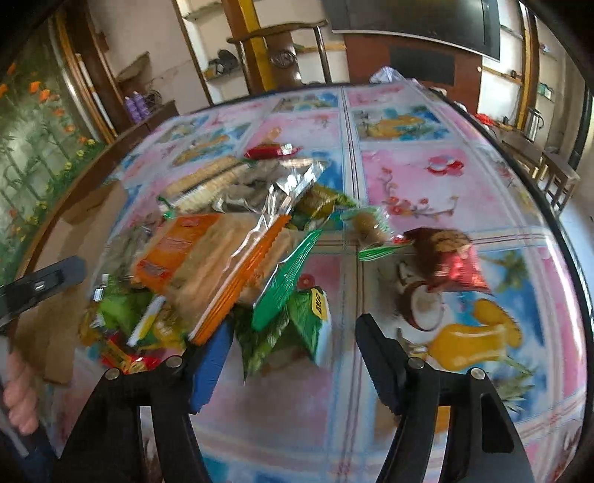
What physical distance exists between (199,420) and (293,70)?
1173 millimetres

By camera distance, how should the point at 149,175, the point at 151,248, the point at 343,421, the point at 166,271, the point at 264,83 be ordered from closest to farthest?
the point at 343,421
the point at 166,271
the point at 151,248
the point at 149,175
the point at 264,83

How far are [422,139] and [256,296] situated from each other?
26.6 centimetres

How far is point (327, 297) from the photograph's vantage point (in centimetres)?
14.1

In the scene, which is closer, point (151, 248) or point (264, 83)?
point (151, 248)

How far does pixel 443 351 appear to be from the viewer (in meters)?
0.103

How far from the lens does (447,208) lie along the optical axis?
0.159 metres

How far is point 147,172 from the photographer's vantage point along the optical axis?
1.108 ft

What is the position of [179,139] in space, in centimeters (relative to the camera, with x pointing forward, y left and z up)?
(40.7, 25.1, 25.7)

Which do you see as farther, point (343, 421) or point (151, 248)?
point (151, 248)

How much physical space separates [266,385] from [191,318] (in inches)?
2.35

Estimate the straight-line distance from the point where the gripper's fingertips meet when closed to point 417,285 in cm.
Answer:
8.1

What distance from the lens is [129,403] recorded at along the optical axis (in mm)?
50

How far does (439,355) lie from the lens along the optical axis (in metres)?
0.102

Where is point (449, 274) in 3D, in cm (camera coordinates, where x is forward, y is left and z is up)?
(10.0, -8.3, -1.0)

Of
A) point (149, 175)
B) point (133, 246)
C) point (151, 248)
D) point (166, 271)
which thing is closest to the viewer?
point (166, 271)

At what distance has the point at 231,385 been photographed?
11.8 cm

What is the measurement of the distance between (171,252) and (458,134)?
345mm

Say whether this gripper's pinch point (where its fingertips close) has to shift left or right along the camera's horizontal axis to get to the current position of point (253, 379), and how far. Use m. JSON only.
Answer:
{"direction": "left", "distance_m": 0.025}

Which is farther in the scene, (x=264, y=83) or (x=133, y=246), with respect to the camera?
(x=264, y=83)

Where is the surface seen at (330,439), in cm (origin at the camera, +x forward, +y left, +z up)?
(9.1, -2.0, -9.7)

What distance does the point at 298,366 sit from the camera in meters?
0.120

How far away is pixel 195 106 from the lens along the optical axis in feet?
4.340

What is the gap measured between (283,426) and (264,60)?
158.3 cm

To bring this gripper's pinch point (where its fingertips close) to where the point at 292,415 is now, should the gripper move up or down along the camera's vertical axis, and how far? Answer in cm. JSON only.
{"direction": "down", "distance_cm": 5.0}

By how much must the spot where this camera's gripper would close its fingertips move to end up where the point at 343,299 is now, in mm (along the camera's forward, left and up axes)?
(9, -30, 9)

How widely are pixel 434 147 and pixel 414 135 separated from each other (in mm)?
36
